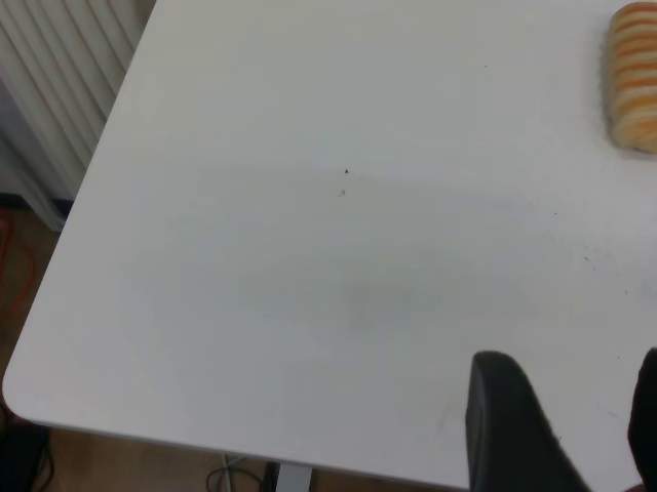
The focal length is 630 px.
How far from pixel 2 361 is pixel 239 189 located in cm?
104.6

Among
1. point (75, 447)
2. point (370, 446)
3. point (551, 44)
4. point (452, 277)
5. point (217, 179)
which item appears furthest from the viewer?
point (75, 447)

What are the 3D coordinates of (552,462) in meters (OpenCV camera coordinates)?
(0.030, 0.029, 0.087)

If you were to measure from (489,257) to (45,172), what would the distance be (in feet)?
2.496

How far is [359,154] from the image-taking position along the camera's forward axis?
20.42 inches

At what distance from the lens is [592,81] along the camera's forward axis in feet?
1.782

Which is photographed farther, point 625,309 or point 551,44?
point 551,44

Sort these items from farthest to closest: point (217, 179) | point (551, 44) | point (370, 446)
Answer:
point (551, 44), point (217, 179), point (370, 446)

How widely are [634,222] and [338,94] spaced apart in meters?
0.261

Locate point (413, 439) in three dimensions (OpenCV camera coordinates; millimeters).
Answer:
(51, 122, 413)

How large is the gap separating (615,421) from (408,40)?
36.3 centimetres

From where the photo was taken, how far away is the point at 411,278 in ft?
1.527

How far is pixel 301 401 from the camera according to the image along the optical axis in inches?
16.77

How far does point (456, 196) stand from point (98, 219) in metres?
0.283

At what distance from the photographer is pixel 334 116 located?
538mm

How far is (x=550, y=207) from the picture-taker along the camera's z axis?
0.488 m

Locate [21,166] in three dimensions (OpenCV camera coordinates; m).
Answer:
(-0.473, -0.131, 0.955)

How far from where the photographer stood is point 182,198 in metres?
0.505

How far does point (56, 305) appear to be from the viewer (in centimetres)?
46.6

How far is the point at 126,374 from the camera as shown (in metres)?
0.440

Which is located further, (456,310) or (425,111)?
(425,111)

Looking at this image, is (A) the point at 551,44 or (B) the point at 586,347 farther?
(A) the point at 551,44

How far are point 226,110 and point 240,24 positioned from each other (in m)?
0.102
